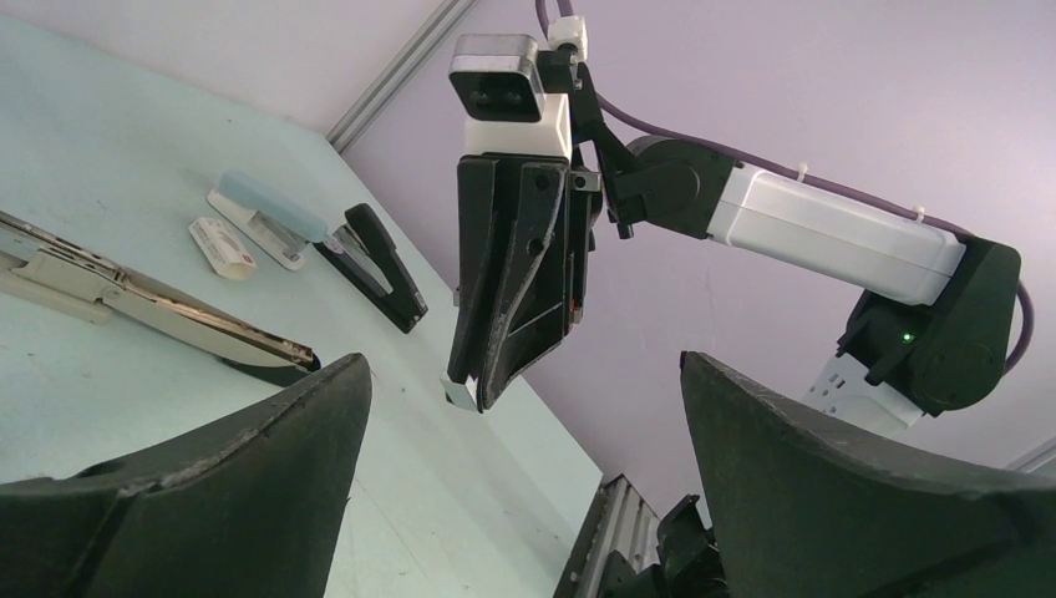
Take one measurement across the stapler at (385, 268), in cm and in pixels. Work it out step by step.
True size: about 13.4 cm
Opposite edges: (341, 227), (427, 308)
Apparent size = sqrt((427 - 341)^2 + (308 - 227)^2) = 118 px
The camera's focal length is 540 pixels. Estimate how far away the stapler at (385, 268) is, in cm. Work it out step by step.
Depth = focal length * true size / apparent size = 540 * 13.4 / 118 = 61.3 cm
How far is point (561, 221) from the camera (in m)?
0.28
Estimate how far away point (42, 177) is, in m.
0.37
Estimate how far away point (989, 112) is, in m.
0.68
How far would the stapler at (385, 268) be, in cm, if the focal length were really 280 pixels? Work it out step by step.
Depth = focal length * true size / apparent size = 280 * 13.4 / 118 = 31.8 cm
